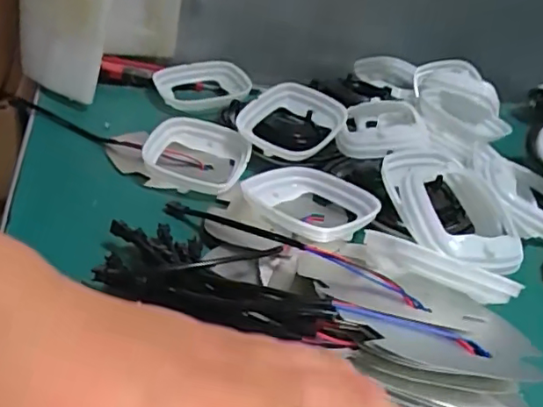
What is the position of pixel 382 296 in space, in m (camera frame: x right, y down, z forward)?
(0.070, 0.059, 0.362)

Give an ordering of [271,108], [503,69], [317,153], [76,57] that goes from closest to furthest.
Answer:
[317,153]
[271,108]
[76,57]
[503,69]

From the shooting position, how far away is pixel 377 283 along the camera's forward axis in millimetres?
368

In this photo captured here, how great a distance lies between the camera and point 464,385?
307mm

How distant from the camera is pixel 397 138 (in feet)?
1.72

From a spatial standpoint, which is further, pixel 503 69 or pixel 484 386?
pixel 503 69

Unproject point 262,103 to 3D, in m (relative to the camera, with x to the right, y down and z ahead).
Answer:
(-0.009, -0.094, 0.542)

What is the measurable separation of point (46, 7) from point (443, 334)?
1.824 feet

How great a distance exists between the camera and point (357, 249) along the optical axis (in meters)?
0.45

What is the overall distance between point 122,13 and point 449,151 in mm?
399

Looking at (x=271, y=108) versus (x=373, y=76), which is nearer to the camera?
(x=271, y=108)

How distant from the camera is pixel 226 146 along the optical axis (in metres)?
0.55

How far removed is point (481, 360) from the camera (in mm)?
306

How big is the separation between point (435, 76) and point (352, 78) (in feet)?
0.33

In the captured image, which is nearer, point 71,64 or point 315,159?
point 315,159

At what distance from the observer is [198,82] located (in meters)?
0.67

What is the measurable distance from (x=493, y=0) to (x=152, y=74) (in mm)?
432

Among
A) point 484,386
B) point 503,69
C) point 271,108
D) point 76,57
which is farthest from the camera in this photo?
point 503,69

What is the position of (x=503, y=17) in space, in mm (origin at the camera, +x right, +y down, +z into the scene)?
(317, -255, 781)

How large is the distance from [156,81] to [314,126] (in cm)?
21.6

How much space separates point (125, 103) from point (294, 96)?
21.7 cm

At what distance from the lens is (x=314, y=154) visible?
0.52 m

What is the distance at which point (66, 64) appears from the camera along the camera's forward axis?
2.162 ft
